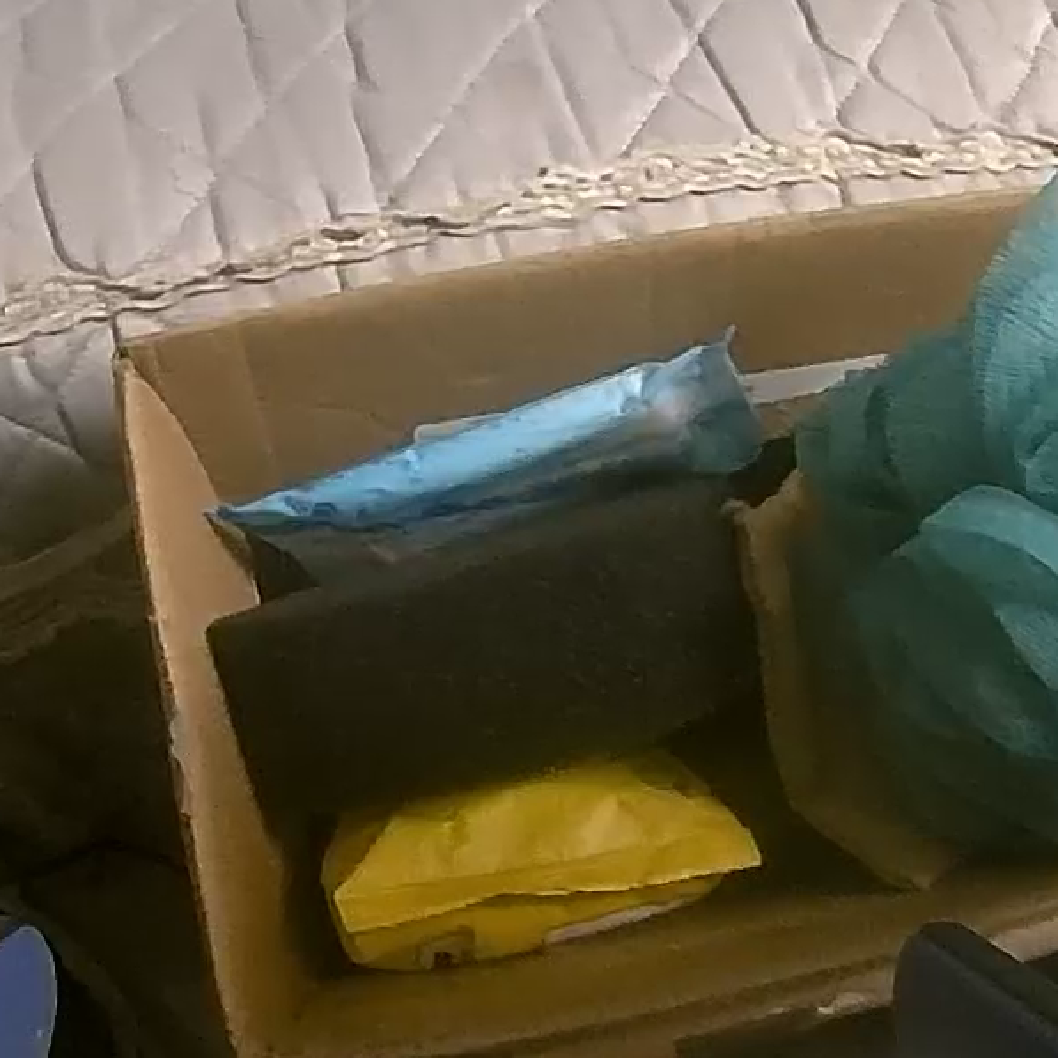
Getting the cardboard box at pixel (x=202, y=692) to the yellow packet at pixel (x=525, y=856) means moving it which way on screen, right or left?
A: left
B: right
Answer:
B
Can you tell me if the black foam block at pixel (x=488, y=653) is right or left of the cardboard box at pixel (x=202, y=692) in this shot?
A: right
B: left
Answer:
A
As the frame is displayed, does the black foam block at pixel (x=488, y=653) sit down or up from the blue packet at pixel (x=504, y=461)?
A: down
B: up
Answer:
A
Consider the blue packet at pixel (x=504, y=461). Is the cardboard box at pixel (x=202, y=692) to its right or its left in the image?
A: right
B: left
Answer:
B
From the cardboard box at pixel (x=202, y=692), which vertical direction in the image leads to the blue packet at pixel (x=504, y=461)? Choose up or down.
A: down
B: up
Answer:
B
Estimate the width of the yellow packet at pixel (x=525, y=856): is it below 48 mm?
A: No
B: Yes
Answer:
B
